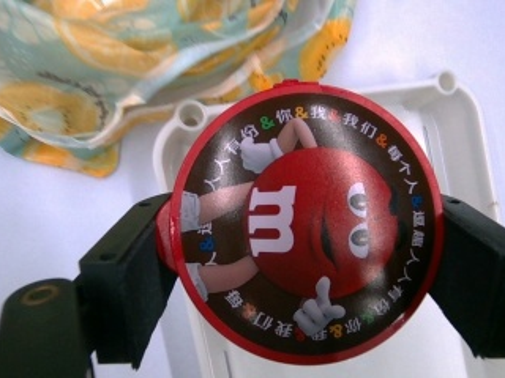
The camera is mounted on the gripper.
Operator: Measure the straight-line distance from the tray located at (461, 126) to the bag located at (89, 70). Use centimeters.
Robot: 22.8 cm
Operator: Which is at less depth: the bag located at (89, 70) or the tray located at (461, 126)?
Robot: the bag
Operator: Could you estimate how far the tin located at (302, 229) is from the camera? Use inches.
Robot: 3.1 in
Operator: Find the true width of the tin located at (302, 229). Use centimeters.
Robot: 6.3 cm
